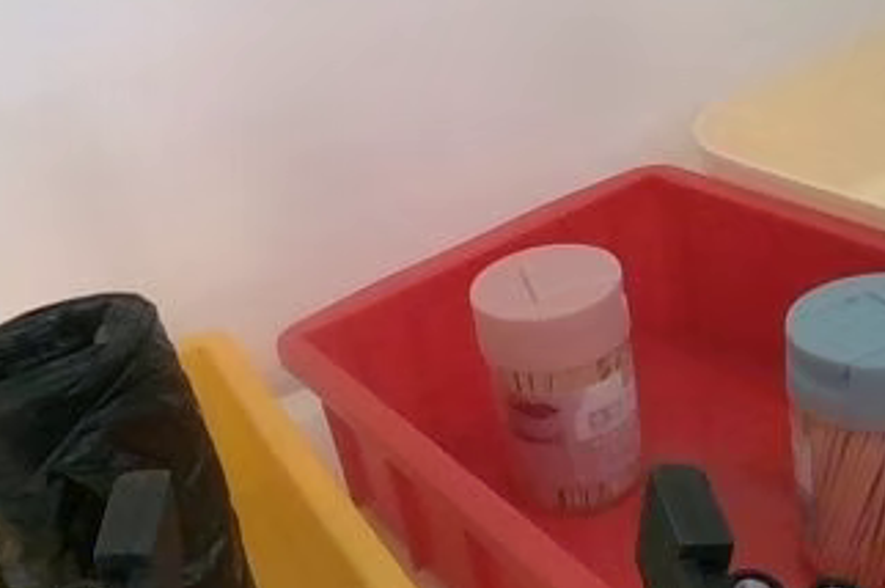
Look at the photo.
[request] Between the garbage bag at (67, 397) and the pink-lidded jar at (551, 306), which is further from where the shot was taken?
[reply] The pink-lidded jar lies farther out.
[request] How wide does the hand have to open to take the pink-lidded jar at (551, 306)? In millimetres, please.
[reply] It's about 47 mm across.
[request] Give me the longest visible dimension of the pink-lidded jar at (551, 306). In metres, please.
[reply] Best guess, 0.09 m.
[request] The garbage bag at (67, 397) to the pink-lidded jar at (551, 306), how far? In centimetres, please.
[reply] About 19 cm.
